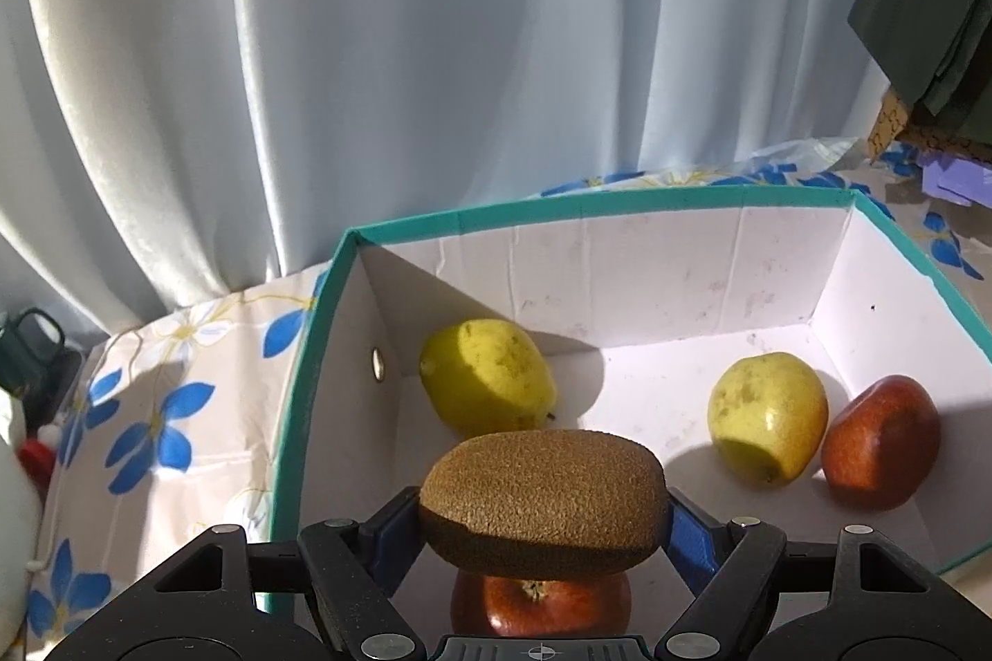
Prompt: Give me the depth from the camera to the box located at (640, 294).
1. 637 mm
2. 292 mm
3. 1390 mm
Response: 2.

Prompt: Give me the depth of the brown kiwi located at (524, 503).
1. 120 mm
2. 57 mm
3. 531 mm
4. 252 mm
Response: 1.

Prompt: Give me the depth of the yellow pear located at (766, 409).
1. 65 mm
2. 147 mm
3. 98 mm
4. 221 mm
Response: 4.

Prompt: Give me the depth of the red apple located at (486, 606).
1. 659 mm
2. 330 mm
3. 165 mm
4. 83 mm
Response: 3.

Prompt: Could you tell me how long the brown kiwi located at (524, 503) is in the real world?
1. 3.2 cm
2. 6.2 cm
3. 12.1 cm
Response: 2.

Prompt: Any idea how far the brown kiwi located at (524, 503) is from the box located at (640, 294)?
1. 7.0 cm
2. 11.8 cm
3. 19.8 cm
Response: 3.

